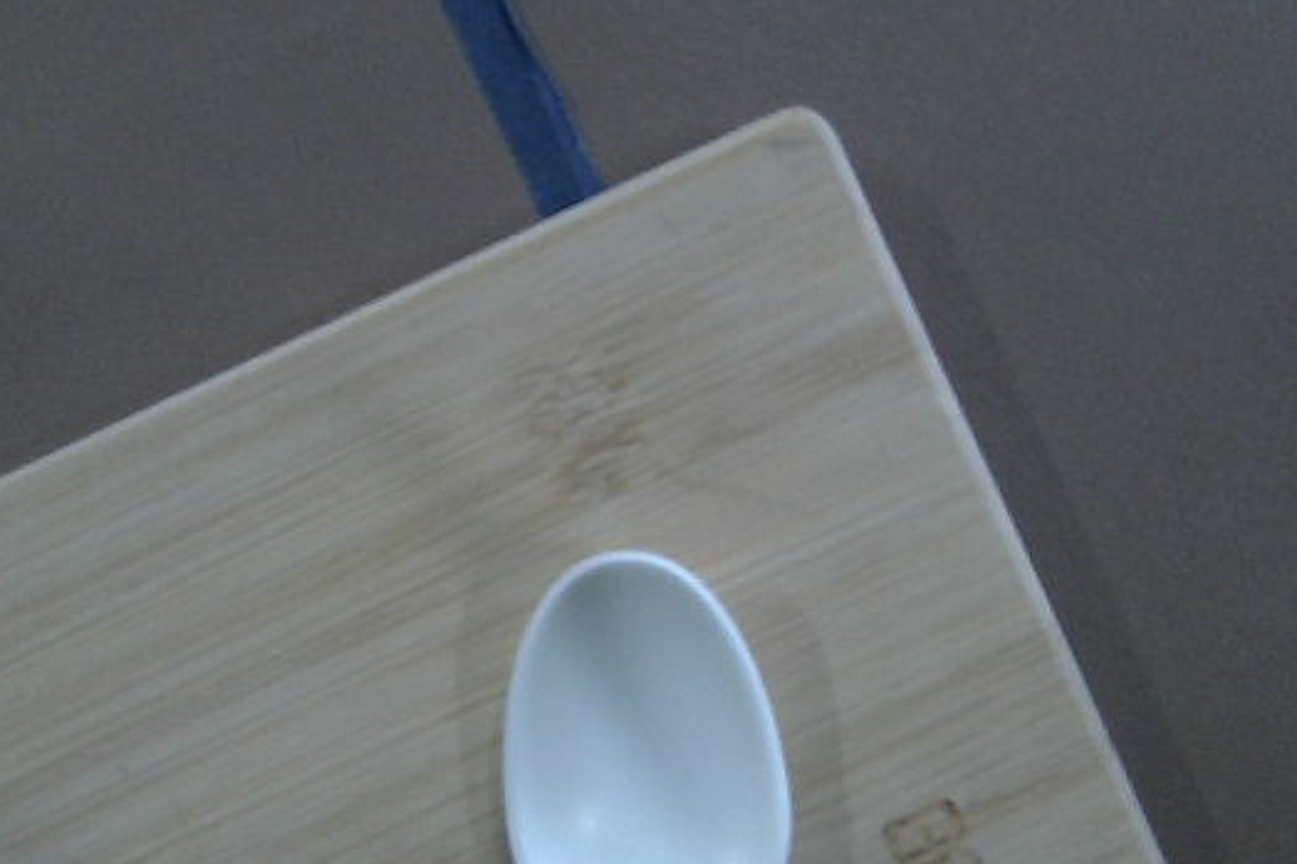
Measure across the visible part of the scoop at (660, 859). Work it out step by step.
Physical size ≈ 3.4 cm
Edges: (516, 859), (785, 859)
Apparent size = 785 - 516 = 269 px
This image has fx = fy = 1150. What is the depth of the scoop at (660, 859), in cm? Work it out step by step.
Depth = focal length * physical size / apparent size = 1150 * 3.4 / 269 = 14.5 cm
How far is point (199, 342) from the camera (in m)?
0.16
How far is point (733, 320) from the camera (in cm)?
15.0
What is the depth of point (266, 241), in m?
0.16
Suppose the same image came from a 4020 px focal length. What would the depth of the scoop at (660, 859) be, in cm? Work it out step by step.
Depth = focal length * physical size / apparent size = 4020 * 3.4 / 269 = 50.8 cm
